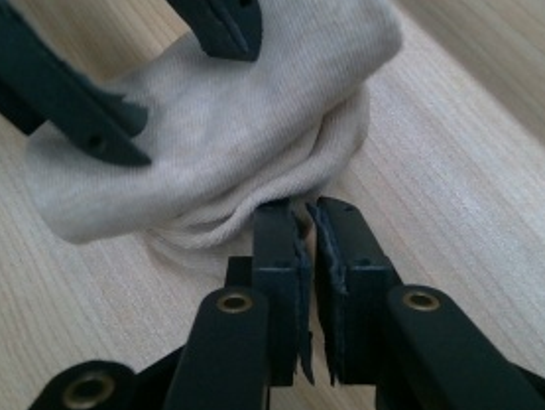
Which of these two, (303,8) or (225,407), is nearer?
(225,407)

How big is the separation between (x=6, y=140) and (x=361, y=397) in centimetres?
12.5

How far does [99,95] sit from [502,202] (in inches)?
4.07

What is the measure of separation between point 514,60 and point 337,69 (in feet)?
0.244

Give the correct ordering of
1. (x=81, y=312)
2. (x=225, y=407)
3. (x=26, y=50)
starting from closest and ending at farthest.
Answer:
1. (x=225, y=407)
2. (x=26, y=50)
3. (x=81, y=312)

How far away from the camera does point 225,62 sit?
0.315 feet

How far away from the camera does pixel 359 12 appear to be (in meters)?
0.078

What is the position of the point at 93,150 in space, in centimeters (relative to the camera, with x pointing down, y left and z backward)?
(-1.0, 3.5, -8.2)

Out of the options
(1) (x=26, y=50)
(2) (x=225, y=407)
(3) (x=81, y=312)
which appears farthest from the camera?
(3) (x=81, y=312)

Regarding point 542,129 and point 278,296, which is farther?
point 542,129

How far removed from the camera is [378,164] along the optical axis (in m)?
0.120

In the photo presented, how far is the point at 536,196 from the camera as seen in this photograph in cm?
11.6

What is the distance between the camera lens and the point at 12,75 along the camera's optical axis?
7.1 cm

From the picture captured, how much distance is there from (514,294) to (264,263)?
79 mm

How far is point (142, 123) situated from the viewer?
0.093 meters

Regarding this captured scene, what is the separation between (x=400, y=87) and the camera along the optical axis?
12.5 cm

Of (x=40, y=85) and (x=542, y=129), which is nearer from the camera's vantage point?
(x=40, y=85)

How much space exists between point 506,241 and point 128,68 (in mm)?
120

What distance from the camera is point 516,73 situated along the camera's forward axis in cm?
12.4

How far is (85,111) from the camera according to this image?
7.9 cm

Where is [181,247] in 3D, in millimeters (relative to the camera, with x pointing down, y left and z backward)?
(11, 23, -107)

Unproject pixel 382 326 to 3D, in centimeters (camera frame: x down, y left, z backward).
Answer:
(1.8, -1.6, -6.2)

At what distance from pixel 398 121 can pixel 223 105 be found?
0.056 meters
